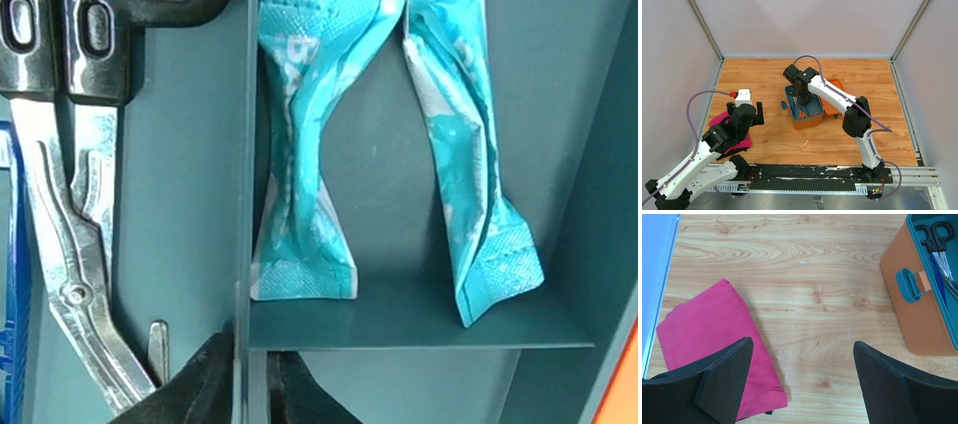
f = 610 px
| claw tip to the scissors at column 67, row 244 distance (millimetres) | 49 |
